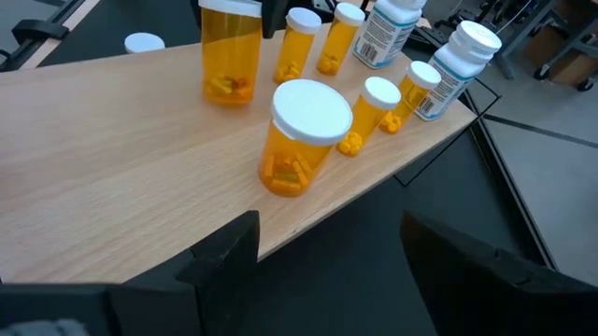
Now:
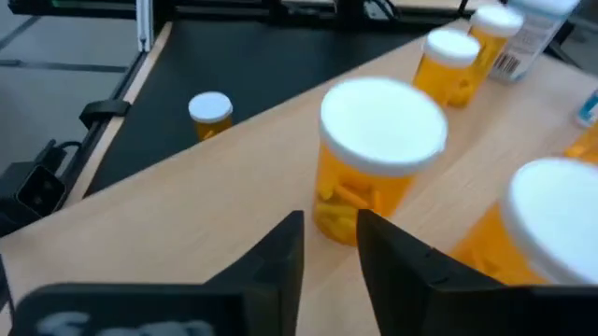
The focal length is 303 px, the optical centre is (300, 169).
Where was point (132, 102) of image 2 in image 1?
[71, 29]
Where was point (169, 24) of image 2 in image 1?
out of view
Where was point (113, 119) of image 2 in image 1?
[49, 40]
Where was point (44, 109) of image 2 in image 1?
out of view
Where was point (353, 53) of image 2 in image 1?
hidden
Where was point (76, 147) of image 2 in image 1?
[4, 57]
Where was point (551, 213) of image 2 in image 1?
[292, 99]
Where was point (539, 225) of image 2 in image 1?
[281, 101]
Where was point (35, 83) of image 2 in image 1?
out of view
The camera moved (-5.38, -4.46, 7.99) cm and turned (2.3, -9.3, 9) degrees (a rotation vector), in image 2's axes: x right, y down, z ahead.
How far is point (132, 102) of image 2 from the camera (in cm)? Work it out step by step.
In image 1: (71, 29)
Lens distortion: small
Without the rotation = (71, 29) rotated by (-2.3, 9.3, -9) degrees = (128, 86)
Parallax in y = 86 - 102 = -16 px
Pixels from centre = 86 - 169 = -83 px
Depth = (focal length * move down - pixels from centre * move ahead) / parallax = (303 * (-4.46) - (-83) * 7.99) / (-16) = (-1351.38 - (-663.17)) / (-16) = -688.21 / (-16) = 43.0 cm
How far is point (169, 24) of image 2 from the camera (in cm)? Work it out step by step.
In image 1: out of view, so can't triangulate
Depth by eye: about 56.9 cm
